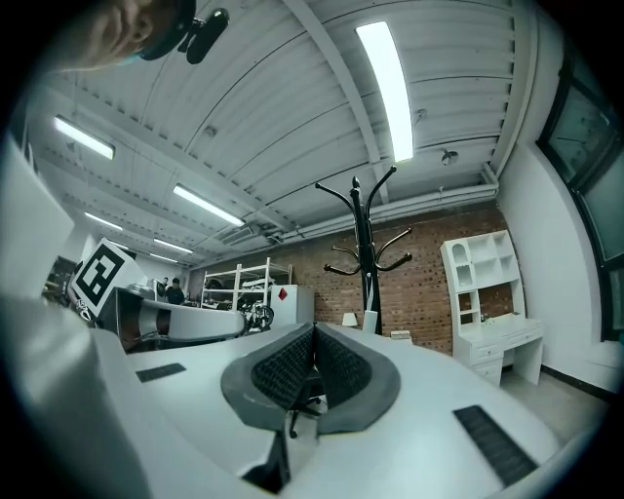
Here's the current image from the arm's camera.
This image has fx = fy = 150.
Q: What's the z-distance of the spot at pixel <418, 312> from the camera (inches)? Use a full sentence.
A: The distance from the camera to the spot at pixel <418, 312> is 66.4in.
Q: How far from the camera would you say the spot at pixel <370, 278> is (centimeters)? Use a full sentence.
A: The camera is separated from the spot at pixel <370, 278> by 40.8cm.
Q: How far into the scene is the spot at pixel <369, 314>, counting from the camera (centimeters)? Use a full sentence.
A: The distance between the lens and the spot at pixel <369, 314> is 35.5cm.
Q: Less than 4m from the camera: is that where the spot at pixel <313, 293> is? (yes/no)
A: yes
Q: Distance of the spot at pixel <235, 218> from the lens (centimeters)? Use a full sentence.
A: From the viewpoint of this photo, the spot at pixel <235, 218> is 220.0cm away.
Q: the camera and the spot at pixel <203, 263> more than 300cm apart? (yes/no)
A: yes
